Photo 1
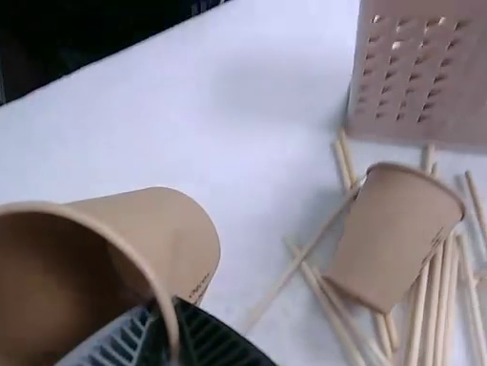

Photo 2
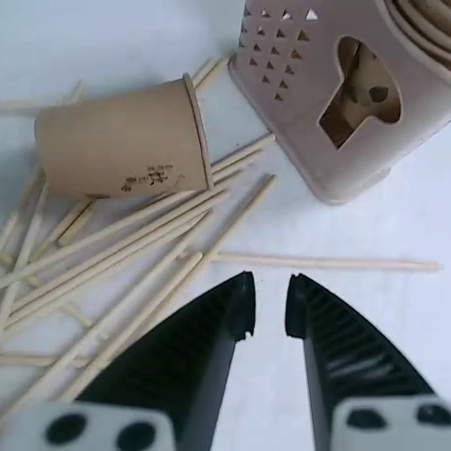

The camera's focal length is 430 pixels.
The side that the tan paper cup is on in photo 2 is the left.
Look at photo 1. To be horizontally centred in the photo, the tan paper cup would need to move left.
